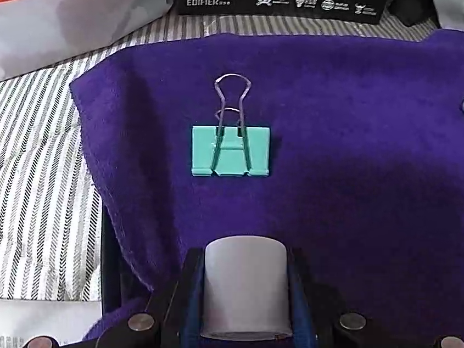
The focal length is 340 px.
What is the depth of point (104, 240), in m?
0.128
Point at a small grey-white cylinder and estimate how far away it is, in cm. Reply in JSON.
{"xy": [245, 270], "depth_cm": 9.9}
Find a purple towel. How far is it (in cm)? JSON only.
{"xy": [391, 193], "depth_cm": 18.7}
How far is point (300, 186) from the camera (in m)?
0.185
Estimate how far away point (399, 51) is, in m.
0.231
